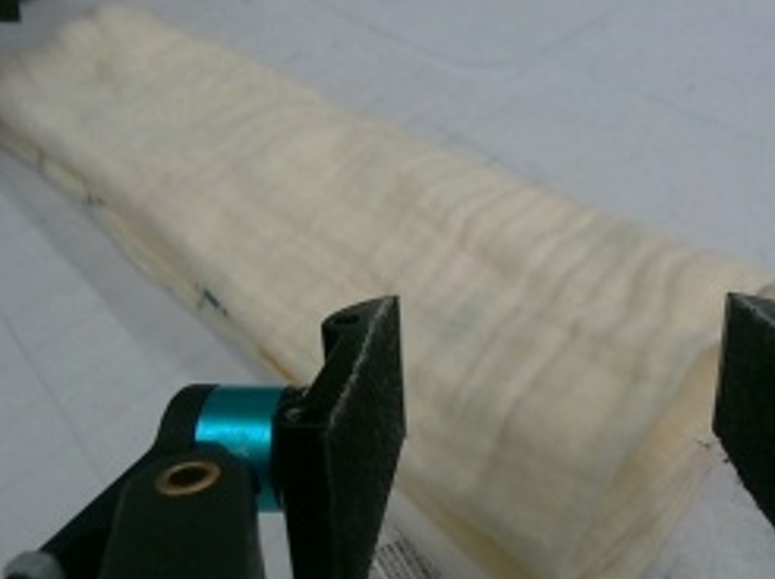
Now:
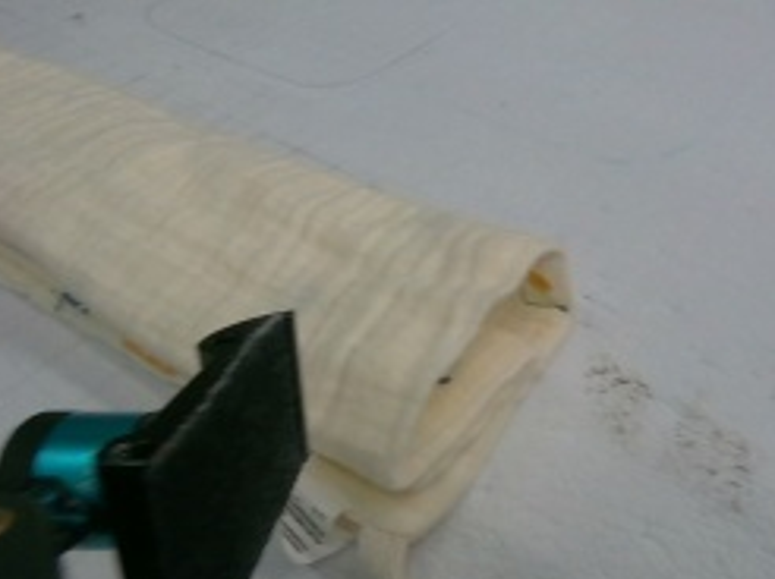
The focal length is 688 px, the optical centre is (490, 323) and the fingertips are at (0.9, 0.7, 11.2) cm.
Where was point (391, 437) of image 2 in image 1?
[561, 526]
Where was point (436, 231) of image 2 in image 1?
[620, 248]
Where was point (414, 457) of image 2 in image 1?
[583, 542]
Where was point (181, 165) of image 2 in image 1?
[332, 154]
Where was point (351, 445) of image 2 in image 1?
[509, 526]
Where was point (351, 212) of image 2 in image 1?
[516, 217]
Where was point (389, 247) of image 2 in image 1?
[561, 265]
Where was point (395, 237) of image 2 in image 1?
[569, 253]
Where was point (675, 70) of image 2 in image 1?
out of view
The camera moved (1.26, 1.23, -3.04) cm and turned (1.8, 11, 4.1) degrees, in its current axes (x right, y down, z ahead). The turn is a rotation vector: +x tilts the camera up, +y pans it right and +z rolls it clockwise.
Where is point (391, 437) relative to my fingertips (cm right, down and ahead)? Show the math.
In image 1: (561, 526)
Lens distortion: small
With the camera's turn undone = (561, 526) rotated by (-1.8, -11, -4.1) degrees = (444, 548)
Disparity in y = 548 - 437 = 111 px
Pixels from centre = 548 - 323 = 225 px
Depth = (focal length × move down - pixels from centre × move ahead) / disparity = (688 × 1.23 - 225 × (-3.04)) / 111 = (846.24 - (-684)) / 111 = 1530.24 / 111 = 13.8 cm
Right of the camera = (x - centre x) × depth / focal length = (391 - 490) × 13.8 / 688 = -2.0 cm
Down from the camera = (y - centre y) × depth / focal length = (437 - 323) × 13.8 / 688 = 2.3 cm
From the fingertips = (right, down, depth) - fingertips = (-2.0, 2.3, 13.8) - (0.9, 0.7, 11.2) = (-2.9, 1.6, 2.6) cm
Would closing now pinch that exact spot? no
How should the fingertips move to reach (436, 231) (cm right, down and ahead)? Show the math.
In image 1: (620, 248)
Lens distortion: small
With the camera's turn undone = (620, 248) rotated by (-1.8, -11, -4.1) degrees = (482, 267)
Disparity in x = 482 - 436 = 46 px
Pixels from centre = 482 - 490 = -8 px
Depth = (focal length × move right - pixels from centre × move ahead) / disparity = (688 × 1.26 - (-8) × (-3.04)) / 46 = (866.88 - 24.32) / 46 = 842.56 / 46 = 18.3 cm
Right of the camera = (x - centre x) × depth / focal length = (436 - 490) × 18.3 / 688 = -1.4 cm
Down from the camera = (y - centre y) × depth / focal length = (231 - 323) × 18.3 / 688 = -2.4 cm
From the fingertips = (right, down, depth) - fingertips = (-1.4, -2.4, 18.3) - (0.9, 0.7, 11.2) = (-2.3, -3.1, 7.1) cm
Would closing now pinch that exact spot? no
